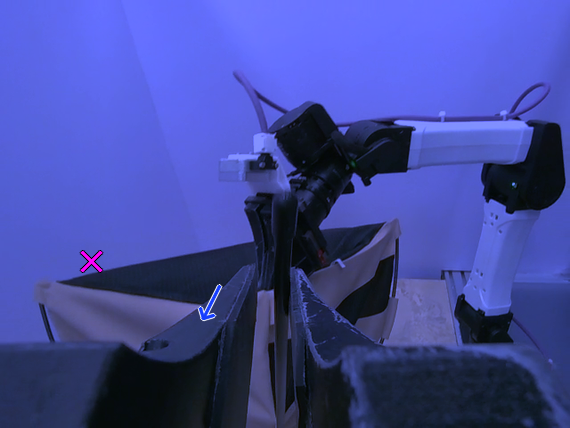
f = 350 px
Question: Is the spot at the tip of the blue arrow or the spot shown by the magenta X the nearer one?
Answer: The spot at the tip of the blue arrow is nearer.

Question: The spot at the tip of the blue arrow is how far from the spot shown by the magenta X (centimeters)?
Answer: Approximately 78.5 cm.

